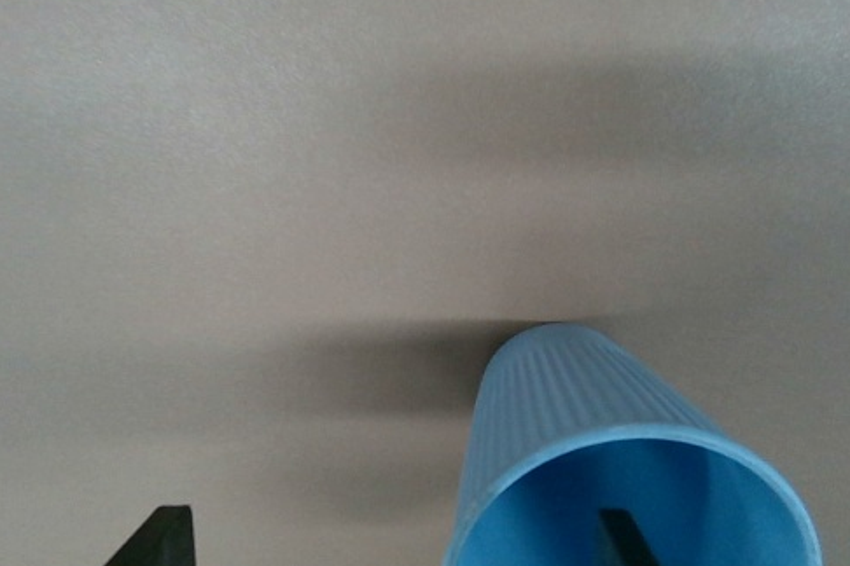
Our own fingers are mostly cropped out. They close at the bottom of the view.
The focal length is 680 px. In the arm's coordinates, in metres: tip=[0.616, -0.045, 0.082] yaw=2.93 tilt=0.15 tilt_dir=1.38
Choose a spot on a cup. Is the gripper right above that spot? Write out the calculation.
Cup: at (579, 434)
Going straight down, the gripper lands at: (406, 405)
Error right in the picture ≈ 0.038 m
Error up in the picture ≈ 0.040 m (as if seen from straight overhead; perspective puts the point's pixel below the landing spot)
Picture right, in the arm's axes = (cos(yaw), sin(yaw)) = (cos(2.93), sin(2.93)) = (-0.978, 0.210)
Picture up, in the arm's axes = (-sin(yaw), cos(yaw)) = (-0.210, -0.978)
Move = error right · picture right + error up · picture up = 0.038 · (-0.978, 0.210) + 0.040 · (-0.210, -0.978) = (-0.046, -0.031) m
New position = tip + move = (0.616, -0.045) + (-0.046, -0.031) = (0.570, -0.076) m
Distance to move = √((-0.046)² + (-0.031)²) = 0.055 m
Lined up (within 0.02 m)? 0.055 ≥ 0.02, so no
